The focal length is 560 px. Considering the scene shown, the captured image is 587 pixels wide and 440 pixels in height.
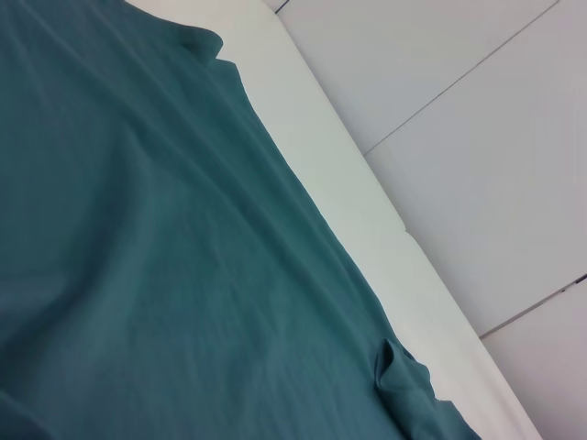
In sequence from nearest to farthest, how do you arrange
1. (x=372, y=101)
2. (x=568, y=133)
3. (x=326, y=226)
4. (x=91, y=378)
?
1. (x=91, y=378)
2. (x=326, y=226)
3. (x=568, y=133)
4. (x=372, y=101)

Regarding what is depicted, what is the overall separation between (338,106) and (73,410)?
0.923 m

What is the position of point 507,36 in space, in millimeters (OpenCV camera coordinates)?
(351, -300, 901)

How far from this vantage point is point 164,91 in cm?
45.3

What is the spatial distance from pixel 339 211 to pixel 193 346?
408mm

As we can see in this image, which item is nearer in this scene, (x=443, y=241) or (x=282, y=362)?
(x=282, y=362)

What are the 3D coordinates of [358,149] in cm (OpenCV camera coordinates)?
(12.5, -13.2, 99.1)

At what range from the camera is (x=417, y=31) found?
0.989m

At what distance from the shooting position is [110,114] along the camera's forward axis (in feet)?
1.235

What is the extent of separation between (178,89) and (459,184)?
578 millimetres

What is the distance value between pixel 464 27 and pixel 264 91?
1.351ft

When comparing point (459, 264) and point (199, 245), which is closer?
point (199, 245)

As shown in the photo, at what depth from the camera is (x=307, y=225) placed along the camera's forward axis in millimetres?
516

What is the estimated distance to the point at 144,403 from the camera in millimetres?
249

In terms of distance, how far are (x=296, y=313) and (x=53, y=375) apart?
219mm

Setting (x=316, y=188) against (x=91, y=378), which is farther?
(x=316, y=188)

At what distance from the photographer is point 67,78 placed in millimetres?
365

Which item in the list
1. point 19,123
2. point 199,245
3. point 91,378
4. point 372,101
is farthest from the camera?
point 372,101

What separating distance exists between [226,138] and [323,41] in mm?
681

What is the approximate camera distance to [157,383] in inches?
10.35

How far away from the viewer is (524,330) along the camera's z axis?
846 mm

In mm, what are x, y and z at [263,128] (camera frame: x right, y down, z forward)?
(-26, -105, 615)

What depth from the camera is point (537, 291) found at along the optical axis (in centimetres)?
84.2
